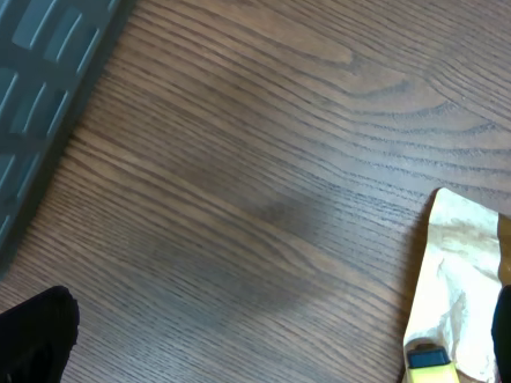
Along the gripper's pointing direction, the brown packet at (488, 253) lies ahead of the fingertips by 10.8 cm.
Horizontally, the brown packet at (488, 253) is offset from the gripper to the right.
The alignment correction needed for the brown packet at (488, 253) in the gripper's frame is 12.6 cm to the right and 6.7 cm down.
